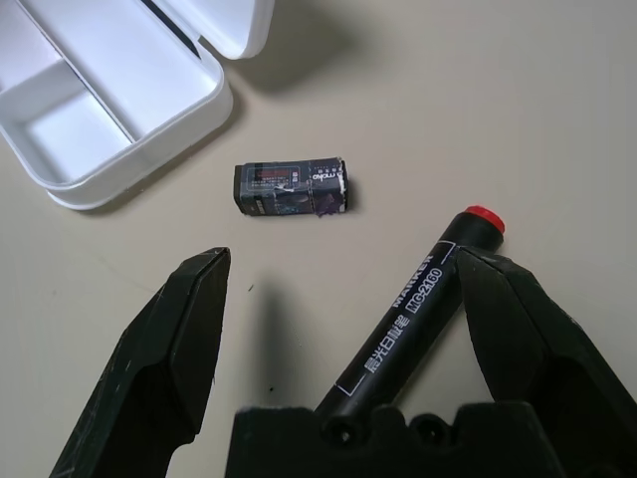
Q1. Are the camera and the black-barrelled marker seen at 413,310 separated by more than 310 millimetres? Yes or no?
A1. no

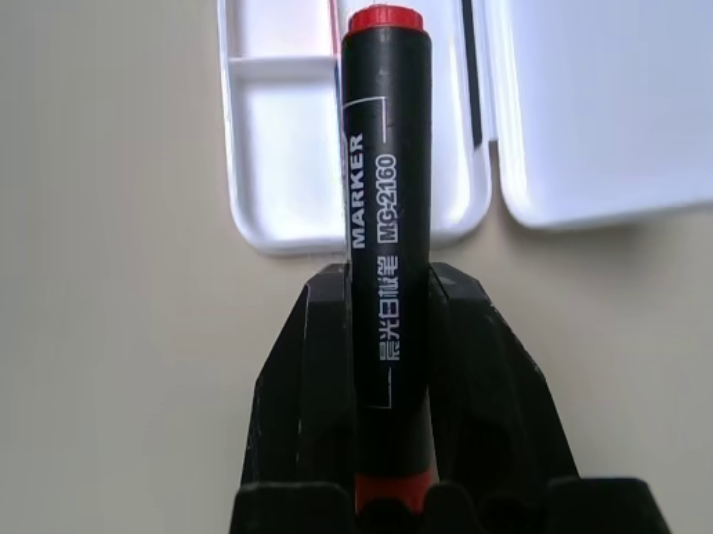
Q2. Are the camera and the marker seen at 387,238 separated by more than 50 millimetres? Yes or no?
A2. yes

